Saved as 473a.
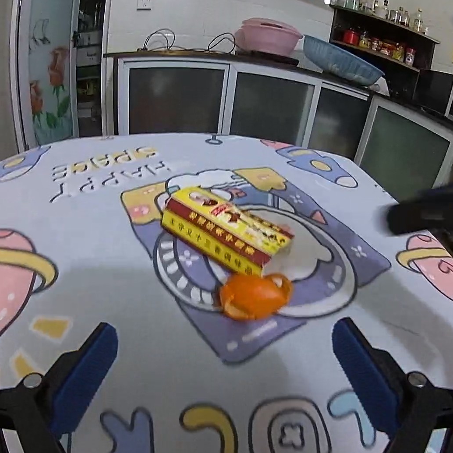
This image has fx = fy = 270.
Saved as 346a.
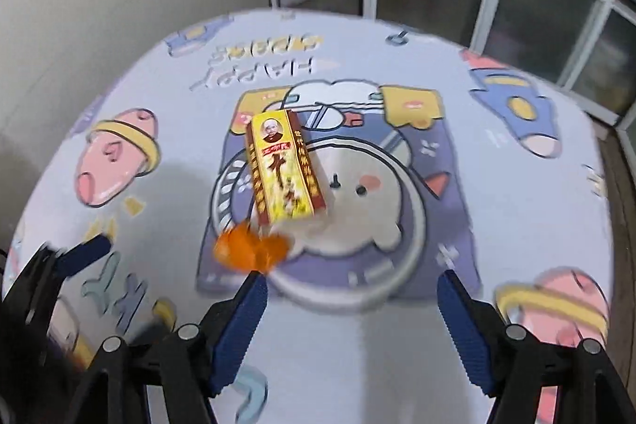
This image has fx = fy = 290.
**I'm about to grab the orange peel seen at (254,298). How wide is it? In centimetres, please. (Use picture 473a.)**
~3.5 cm

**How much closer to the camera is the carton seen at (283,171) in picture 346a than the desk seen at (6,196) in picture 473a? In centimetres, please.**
4.2 cm

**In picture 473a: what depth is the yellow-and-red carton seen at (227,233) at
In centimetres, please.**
~23.3 cm

